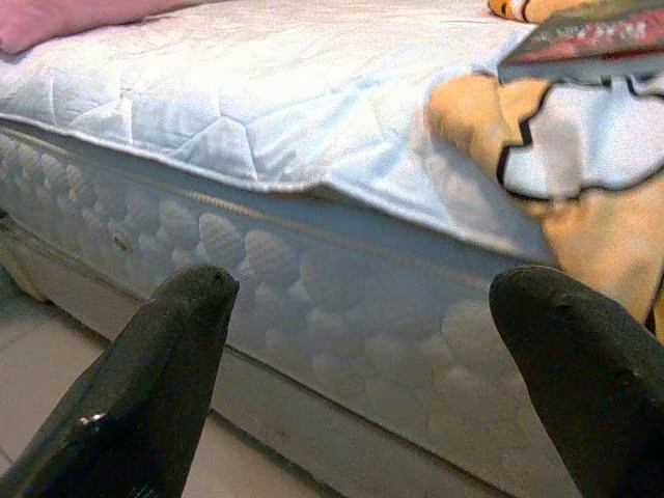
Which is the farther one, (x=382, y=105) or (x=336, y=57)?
(x=336, y=57)

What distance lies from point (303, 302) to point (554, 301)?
0.32 metres

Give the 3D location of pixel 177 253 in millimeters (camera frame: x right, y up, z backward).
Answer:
(-178, -8, -491)

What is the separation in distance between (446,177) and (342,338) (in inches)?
7.12

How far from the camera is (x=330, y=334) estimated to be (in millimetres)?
393

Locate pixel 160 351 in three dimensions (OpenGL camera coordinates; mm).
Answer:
(-26, -16, -65)

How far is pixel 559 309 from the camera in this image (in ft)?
0.25

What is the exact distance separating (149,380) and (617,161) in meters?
0.24

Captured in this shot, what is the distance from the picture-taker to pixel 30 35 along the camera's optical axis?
672 mm

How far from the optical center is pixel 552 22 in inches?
15.04

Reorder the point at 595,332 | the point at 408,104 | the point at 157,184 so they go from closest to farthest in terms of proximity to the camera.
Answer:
the point at 595,332, the point at 408,104, the point at 157,184

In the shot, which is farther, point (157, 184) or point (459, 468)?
point (157, 184)

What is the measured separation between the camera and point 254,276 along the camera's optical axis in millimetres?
420

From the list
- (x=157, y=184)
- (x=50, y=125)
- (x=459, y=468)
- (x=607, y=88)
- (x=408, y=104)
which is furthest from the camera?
(x=50, y=125)

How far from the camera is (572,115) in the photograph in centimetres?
24.3

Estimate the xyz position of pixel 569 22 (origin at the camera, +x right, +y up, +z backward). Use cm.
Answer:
(20.7, 19.5, -36.7)

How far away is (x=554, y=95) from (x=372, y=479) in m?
0.45

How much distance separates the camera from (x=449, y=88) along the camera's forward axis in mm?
299

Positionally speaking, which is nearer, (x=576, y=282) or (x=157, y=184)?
(x=576, y=282)

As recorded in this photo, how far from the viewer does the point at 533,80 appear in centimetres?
28.0

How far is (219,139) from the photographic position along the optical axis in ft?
1.30

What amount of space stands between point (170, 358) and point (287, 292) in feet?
1.10

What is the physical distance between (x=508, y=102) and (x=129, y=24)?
85.0 cm
